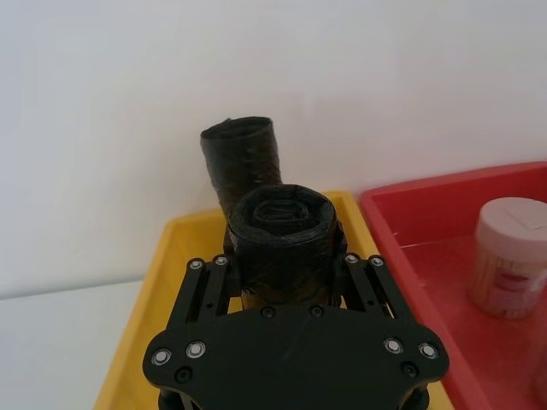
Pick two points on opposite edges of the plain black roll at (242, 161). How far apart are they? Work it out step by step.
Physical size ≈ 5.2 cm
Edges: (207, 172), (277, 152)
Size in pixels = sqrt((277 - 207)^2 + (172 - 152)^2) = 73 px
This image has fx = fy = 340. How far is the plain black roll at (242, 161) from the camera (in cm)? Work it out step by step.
Distance = focal length * physical size / size in pixels = 340 * 5.2 / 73 = 24.2 cm
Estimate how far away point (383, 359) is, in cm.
10.2
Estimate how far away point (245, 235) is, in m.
0.159
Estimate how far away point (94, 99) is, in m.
0.293
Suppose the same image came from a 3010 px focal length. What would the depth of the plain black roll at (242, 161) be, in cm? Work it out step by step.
Distance = focal length * physical size / size in pixels = 3010 * 5.2 / 73 = 214.4 cm
